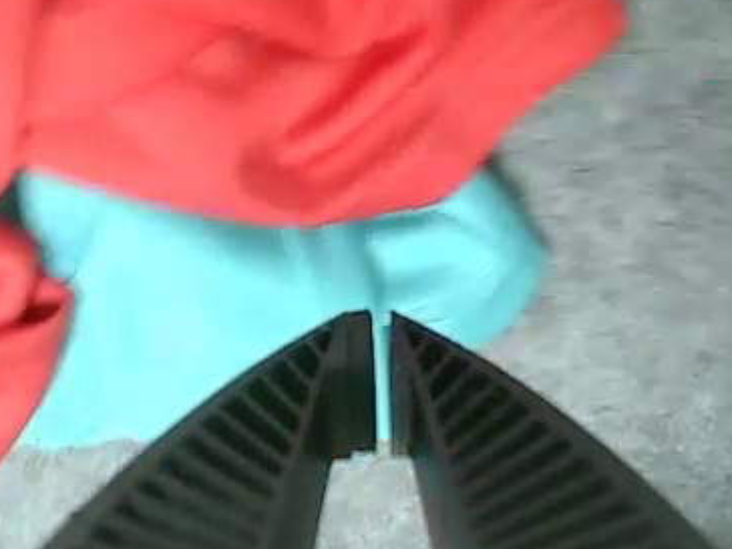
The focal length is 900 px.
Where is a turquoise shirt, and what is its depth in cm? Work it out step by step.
Location: (230, 304)
Opposite edges: (74, 312), (528, 302)
Span in pixels = √((528 - 74)² + (312 - 302)²) = 454 px
True span ≈ 11.3 cm
Depth = focal length · true span / span in pixels = 900 · 11.3 / 454 = 22.4 cm
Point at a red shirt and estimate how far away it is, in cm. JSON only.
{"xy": [190, 1], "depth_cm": 17.3}
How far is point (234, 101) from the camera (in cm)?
19.0
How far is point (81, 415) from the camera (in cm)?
24.1
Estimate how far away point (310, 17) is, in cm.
19.2
